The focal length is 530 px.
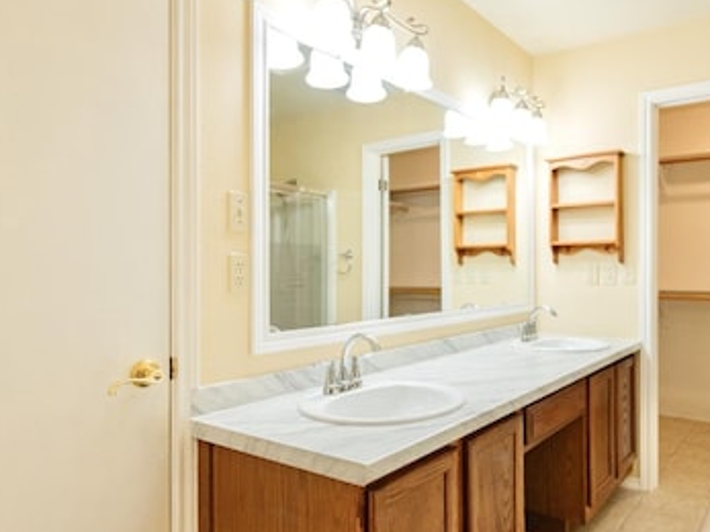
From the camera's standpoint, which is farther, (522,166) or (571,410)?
(522,166)

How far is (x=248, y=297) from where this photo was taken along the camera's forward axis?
5.20 ft

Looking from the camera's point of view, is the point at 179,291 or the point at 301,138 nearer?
the point at 179,291

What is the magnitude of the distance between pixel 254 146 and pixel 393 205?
826 millimetres

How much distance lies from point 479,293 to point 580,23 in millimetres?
1500

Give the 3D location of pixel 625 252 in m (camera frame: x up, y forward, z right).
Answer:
(0.07, 2.70, 1.48)

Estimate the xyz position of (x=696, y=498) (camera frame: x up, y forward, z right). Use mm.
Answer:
(-1192, 2490, 1757)

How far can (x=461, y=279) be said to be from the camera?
8.50ft

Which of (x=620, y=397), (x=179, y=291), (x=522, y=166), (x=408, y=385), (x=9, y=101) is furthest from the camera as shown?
(x=522, y=166)

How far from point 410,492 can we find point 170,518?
64 cm

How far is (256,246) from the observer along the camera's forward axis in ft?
5.24

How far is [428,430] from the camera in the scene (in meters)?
1.28

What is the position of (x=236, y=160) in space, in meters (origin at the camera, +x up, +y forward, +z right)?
(0.30, 1.57, -0.32)

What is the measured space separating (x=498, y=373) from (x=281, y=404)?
81cm

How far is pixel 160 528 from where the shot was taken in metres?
1.42

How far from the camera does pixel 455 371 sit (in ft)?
6.48

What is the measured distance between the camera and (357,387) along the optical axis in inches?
67.4

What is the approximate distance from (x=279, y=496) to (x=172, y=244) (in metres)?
0.67

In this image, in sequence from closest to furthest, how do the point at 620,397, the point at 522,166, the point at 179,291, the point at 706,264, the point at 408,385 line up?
the point at 179,291 < the point at 408,385 < the point at 620,397 < the point at 522,166 < the point at 706,264

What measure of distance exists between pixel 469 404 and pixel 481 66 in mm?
1847

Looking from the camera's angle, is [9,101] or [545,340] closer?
[9,101]

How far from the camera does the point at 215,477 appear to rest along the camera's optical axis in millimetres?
1424

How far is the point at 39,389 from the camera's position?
1225 mm
